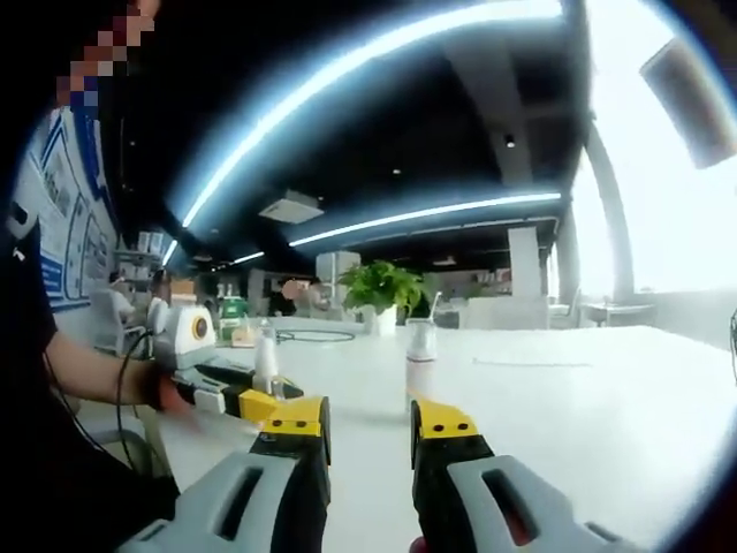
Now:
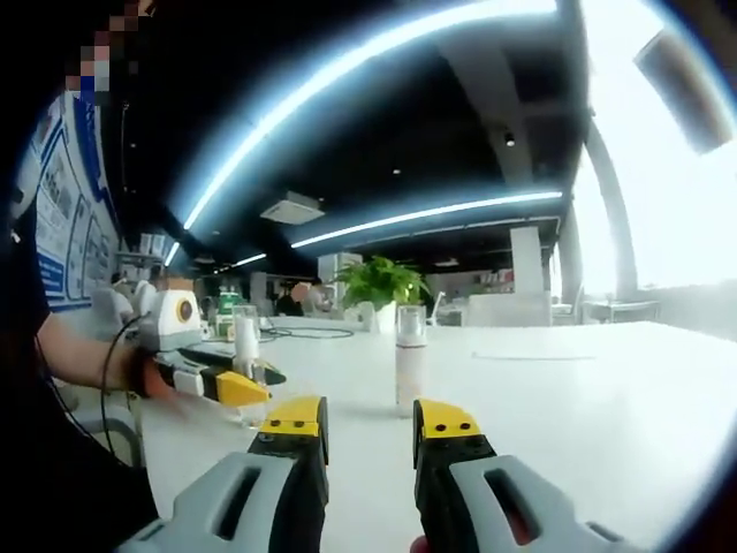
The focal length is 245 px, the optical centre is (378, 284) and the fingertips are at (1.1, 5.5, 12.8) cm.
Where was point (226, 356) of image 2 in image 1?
[242, 371]
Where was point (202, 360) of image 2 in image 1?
[220, 376]
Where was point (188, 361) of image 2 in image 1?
[207, 378]
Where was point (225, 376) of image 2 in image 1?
[247, 394]
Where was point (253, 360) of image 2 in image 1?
[273, 377]
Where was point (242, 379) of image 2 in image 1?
[263, 397]
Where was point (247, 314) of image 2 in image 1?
[266, 332]
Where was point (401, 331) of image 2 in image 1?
[411, 344]
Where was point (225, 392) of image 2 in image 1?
[247, 410]
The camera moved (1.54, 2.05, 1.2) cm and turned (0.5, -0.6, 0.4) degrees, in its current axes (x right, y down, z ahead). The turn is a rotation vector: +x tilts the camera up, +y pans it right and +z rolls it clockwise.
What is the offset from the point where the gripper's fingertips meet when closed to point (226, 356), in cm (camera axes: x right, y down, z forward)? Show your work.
Same point in image 1: (242, 371)
Lens distortion: too large to triangulate
Estimated depth ≈ 22.0 cm
Right of the camera ≈ -16.5 cm
Down from the camera ≈ 7.8 cm
From the fingertips = (right, down, depth) − fingertips = (-16.5, 7.8, 22.0) − (1.1, 5.5, 12.8) = (-17.6, 2.3, 9.2) cm
Between the fingers? no
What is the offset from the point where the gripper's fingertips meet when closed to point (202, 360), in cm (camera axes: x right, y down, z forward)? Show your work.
Same point in image 1: (220, 376)
Lens distortion: too large to triangulate
Estimated depth ≈ 20.1 cm
Right of the camera ≈ -18.7 cm
Down from the camera ≈ 8.0 cm
From the fingertips = (right, down, depth) − fingertips = (-18.7, 8.0, 20.1) − (1.1, 5.5, 12.8) = (-19.8, 2.5, 7.3) cm
Between the fingers? no
